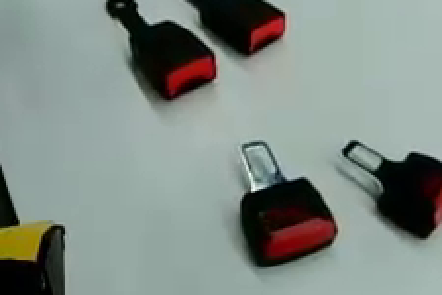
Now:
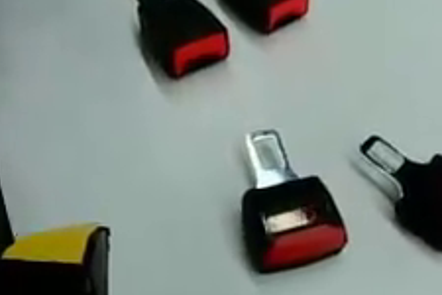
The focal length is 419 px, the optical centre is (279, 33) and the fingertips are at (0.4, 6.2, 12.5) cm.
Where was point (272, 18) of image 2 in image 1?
[253, 41]
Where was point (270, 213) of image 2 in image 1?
[267, 213]
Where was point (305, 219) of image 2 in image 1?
[298, 216]
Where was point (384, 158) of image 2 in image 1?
[363, 159]
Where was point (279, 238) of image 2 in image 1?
[277, 235]
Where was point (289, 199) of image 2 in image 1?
[283, 200]
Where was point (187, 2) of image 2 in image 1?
[174, 30]
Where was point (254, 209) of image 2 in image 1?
[252, 210]
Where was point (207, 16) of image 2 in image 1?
[193, 42]
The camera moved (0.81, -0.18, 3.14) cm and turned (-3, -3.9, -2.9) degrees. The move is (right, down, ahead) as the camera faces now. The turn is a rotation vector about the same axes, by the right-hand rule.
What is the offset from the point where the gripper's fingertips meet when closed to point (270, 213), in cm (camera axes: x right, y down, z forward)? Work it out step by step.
Same point in image 1: (267, 213)
Lens distortion: significant, but it mostly cancels in the depth
Without the rotation = (267, 213) rotated by (3, 3.9, 2.9) degrees = (287, 187)
Shift in y = 187 - 213 = -26 px
Pixels from centre = 187 - 33 = 154 px
Depth = (focal length * move down - pixels from centre * move ahead) / shift = (419 * (-0.18) - 154 * 3.14) / (-26) = (-75.42 - 483.56) / (-26) = -558.98 / (-26) = 21.5 cm
Right of the camera ~ -0.5 cm
Down from the camera ~ 9.9 cm
Offset = (right, down, depth) - fingertips = (-0.5, 9.9, 21.5) - (0.4, 6.2, 12.5) = (-0.9, 3.7, 9.0) cm
Would closing now pinch that exact spot? no
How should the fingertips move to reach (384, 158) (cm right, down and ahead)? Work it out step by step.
Same point in image 1: (363, 159)
Lens distortion: small
Without the rotation = (363, 159) rotated by (3, 3.9, 2.9) degrees = (386, 142)
Shift in y = 142 - 158 = -16 px
Pixels from centre = 142 - 33 = 109 px
Depth = (focal length * move down - pixels from centre * move ahead) / shift = (419 * (-0.18) - 109 * 3.14) / (-16) = (-75.42 - 342.26) / (-16) = -417.68 / (-16) = 26.1 cm
Right of the camera ~ 6.9 cm
Down from the camera ~ 8.2 cm
Offset = (right, down, depth) - fingertips = (6.9, 8.2, 26.1) - (0.4, 6.2, 12.5) = (6.5, 2.0, 13.6) cm
Would closing now pinch that exact spot? no
